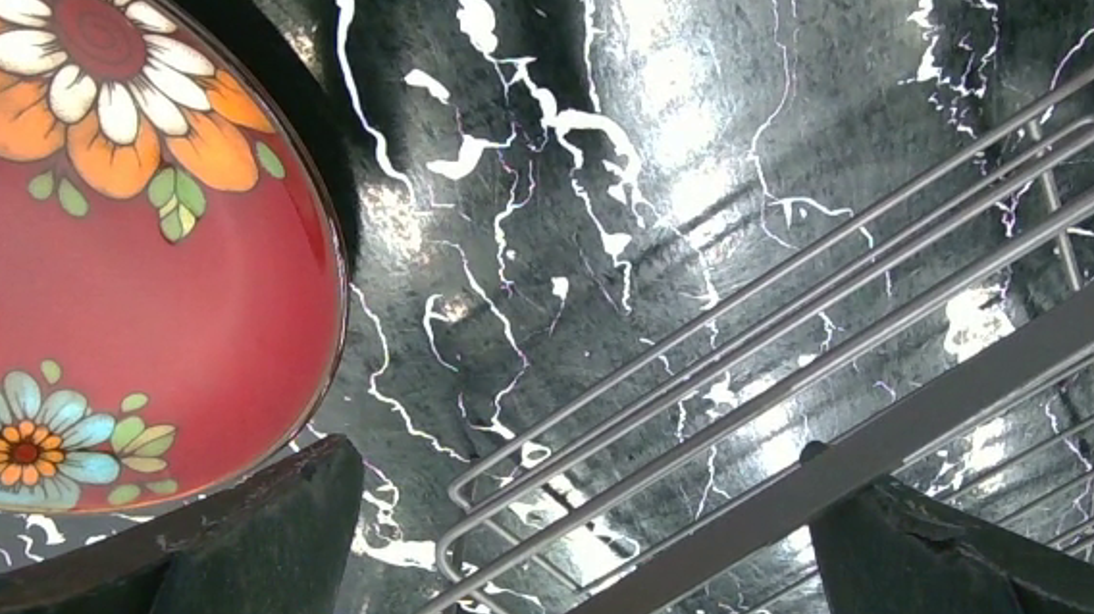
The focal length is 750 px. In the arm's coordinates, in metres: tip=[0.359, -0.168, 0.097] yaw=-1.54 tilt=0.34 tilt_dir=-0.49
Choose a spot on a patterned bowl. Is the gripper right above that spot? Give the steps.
Patterned bowl: pixel (160, 268)
Going straight down, the gripper lands at: (584, 450)
Error right in the image: about -0.099 m
Error up in the image: about 0.009 m
Image right, in the arm's axes = (cos(yaw), sin(yaw)) = (cos(-1.54), sin(-1.54)) = (0.031, -1.000)
Image up, in the arm's axes = (-sin(yaw), cos(yaw)) = (1.000, 0.031)
Move = error right * image right + error up * image up = -0.099 * (0.031, -1.000) + 0.009 * (1.000, 0.031) = (0.006, 0.099) m
Target = tip + move = (0.359, -0.168) + (0.006, 0.099) = (0.365, -0.069) m
Distance to move = sqrt(0.006^2 + 0.099^2) = 0.099 m
Lined up (within 0.02 m)? 0.099 >= 0.02, so no
